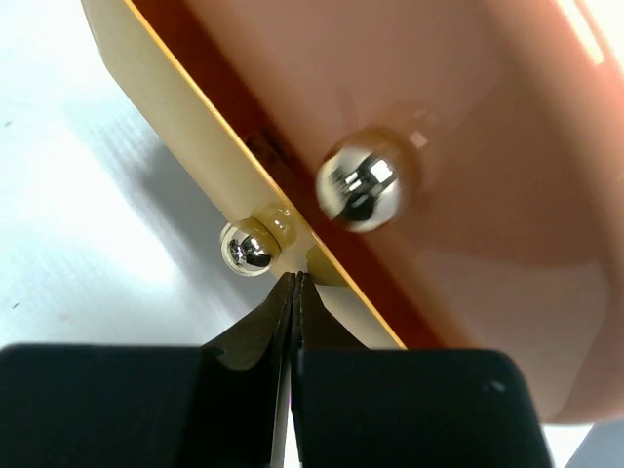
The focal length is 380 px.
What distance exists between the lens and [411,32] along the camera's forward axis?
0.07 m

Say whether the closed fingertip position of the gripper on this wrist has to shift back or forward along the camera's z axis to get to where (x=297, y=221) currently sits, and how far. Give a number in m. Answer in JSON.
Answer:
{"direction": "back", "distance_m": 0.030}

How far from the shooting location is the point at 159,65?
0.394 ft

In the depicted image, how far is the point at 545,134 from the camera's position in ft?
0.21

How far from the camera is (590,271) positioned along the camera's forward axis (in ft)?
0.24

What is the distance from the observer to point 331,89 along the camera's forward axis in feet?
0.30

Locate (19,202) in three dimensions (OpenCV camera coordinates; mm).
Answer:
(-186, -24, 240)

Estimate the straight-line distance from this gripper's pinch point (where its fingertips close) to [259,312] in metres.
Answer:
0.05

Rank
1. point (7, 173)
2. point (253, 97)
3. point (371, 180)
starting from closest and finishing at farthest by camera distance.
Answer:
point (371, 180) < point (253, 97) < point (7, 173)

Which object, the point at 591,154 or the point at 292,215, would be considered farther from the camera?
the point at 292,215

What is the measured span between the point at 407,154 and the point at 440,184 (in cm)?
1.0

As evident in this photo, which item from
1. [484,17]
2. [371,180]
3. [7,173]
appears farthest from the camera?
[7,173]

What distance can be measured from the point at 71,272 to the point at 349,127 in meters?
0.23

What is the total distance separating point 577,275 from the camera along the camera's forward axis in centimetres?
7.6

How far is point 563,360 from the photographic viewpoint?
0.09 m

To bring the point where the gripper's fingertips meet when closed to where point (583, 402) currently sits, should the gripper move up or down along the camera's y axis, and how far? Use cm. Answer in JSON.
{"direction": "down", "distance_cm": 2.5}

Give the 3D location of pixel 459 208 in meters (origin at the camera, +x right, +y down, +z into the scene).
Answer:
(0.033, -0.007, 0.085)

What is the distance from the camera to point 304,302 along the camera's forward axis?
110 millimetres

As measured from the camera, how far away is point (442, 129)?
76 mm

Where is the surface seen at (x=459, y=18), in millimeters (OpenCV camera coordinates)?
(24, -36, 62)

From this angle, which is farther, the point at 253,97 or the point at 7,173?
the point at 7,173

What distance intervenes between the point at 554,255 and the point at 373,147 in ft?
0.14

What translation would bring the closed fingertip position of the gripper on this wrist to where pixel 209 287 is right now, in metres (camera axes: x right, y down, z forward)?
(-0.068, 0.018, 0.126)

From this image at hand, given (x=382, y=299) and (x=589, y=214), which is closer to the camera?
(x=589, y=214)

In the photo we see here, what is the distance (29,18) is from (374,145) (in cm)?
29.0

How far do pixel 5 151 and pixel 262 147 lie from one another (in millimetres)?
216

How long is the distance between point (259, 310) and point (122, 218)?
196 millimetres
